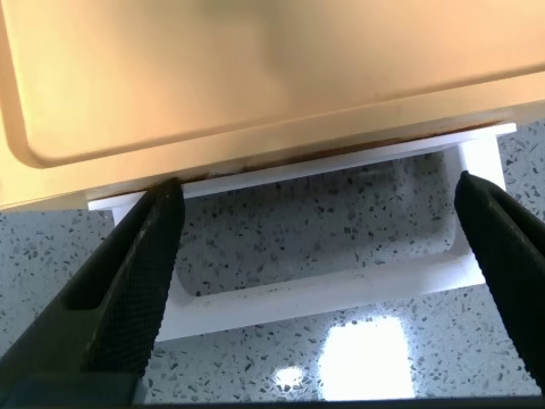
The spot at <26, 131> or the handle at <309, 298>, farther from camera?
It's the handle at <309, 298>.

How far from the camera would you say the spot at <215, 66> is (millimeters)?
Its depth is about 103 millimeters.

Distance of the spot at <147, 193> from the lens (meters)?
Around 0.108 meters.

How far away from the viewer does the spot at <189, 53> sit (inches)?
4.1 inches, roughly.

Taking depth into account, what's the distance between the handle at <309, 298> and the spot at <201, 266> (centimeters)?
Best guess: 6.4 centimeters.

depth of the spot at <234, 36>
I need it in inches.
That's 4.0 inches.

